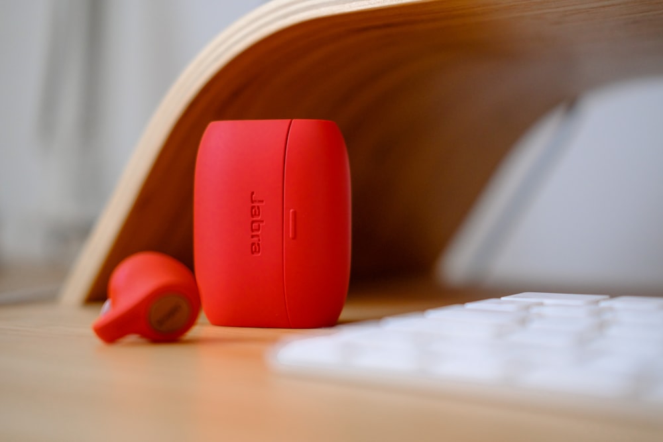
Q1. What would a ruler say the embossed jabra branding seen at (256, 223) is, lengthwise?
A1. The span of the embossed jabra branding seen at (256, 223) along its longest direction is 0.019 m.

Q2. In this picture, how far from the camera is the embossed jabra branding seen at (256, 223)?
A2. The embossed jabra branding seen at (256, 223) sits 0.352 m from the camera.

